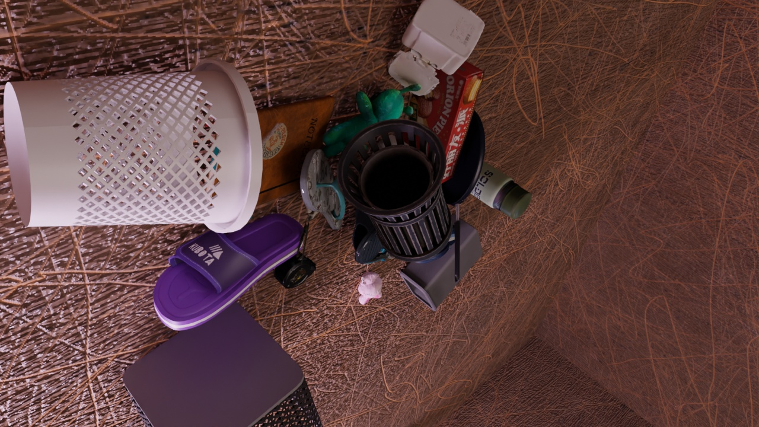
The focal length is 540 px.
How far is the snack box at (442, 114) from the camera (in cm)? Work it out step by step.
Edges: (476, 67), (442, 181)
Actual span ≈ 22.5 cm
Span in pixels = √((476 − 442)² + (181 − 67)²) = 119 px
Depth = focal length × actual span / span in pixels = 540 × 22.5 / 119 = 102.1 cm
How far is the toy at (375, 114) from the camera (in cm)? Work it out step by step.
Edges: (323, 139), (420, 86)
Actual span ≈ 18.5 cm
Span in pixels = √((420 − 323)² + (139 − 86)²) = 111 px
Depth = focal length × actual span / span in pixels = 540 × 18.5 / 111 = 90.0 cm
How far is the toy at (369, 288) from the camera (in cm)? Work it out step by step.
Edges: (366, 271), (366, 303)
Actual span ≈ 7.8 cm
Span in pixels = 303 − 271 = 32 px
Depth = focal length × actual span / span in pixels = 540 × 7.8 / 32 = 131.6 cm
